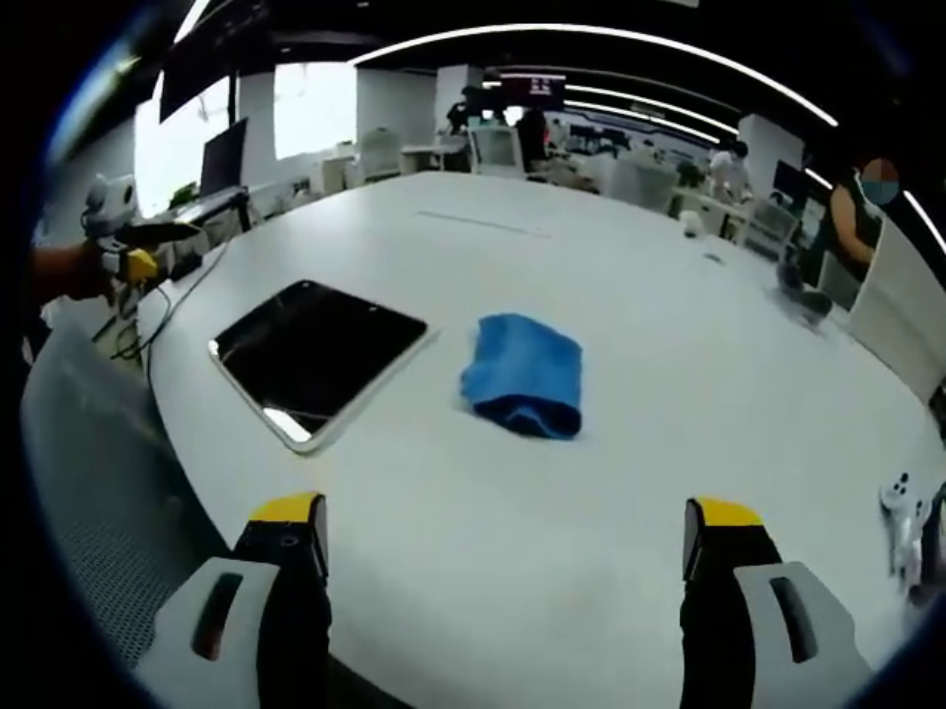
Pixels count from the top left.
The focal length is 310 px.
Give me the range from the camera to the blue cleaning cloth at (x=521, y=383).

8.0 in

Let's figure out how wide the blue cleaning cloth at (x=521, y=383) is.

3.3 in

